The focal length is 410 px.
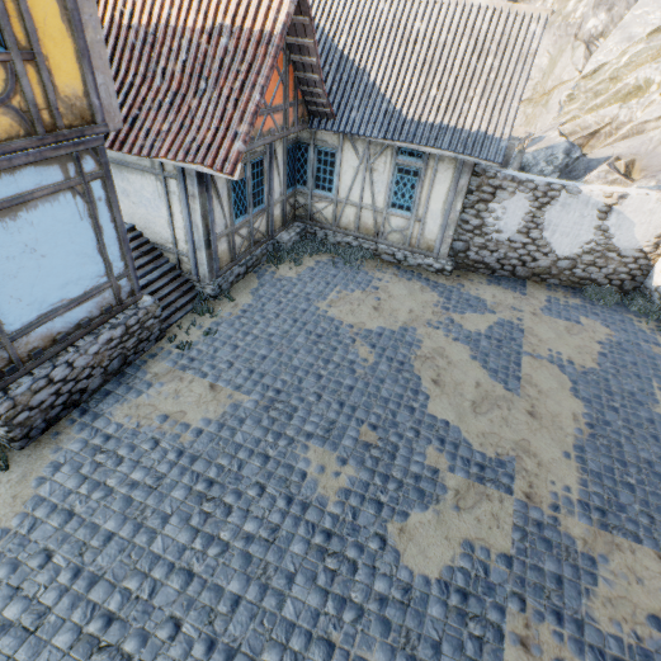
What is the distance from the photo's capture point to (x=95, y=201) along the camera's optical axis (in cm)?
685

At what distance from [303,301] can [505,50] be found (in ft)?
26.3

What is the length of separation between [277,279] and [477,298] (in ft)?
18.6

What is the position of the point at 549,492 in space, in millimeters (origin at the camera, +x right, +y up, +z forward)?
(3731, -2765, 6625)

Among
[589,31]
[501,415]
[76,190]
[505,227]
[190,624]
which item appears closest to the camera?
[190,624]

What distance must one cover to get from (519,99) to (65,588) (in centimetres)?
1284

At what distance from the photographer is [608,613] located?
205 inches

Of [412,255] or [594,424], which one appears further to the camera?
[412,255]

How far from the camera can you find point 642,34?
76.5ft

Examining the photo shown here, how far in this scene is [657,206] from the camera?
10.7 meters

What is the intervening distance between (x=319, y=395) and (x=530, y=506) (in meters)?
4.17

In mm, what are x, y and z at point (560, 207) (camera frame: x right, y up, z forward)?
(6420, 3400, 11156)

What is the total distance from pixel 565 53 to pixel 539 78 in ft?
6.41

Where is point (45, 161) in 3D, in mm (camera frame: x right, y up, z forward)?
(-3967, 2338, 5942)

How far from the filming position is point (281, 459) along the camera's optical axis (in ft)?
22.2

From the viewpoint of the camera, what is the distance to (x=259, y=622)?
4923mm

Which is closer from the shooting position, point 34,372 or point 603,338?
point 34,372

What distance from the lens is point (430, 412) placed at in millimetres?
7854

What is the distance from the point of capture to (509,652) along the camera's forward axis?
481 cm

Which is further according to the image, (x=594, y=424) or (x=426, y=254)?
(x=426, y=254)

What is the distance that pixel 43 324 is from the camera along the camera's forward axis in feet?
21.6

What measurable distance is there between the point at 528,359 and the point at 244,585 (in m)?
7.64

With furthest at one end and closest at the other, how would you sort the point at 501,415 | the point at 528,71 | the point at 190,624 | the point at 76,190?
1. the point at 528,71
2. the point at 501,415
3. the point at 76,190
4. the point at 190,624
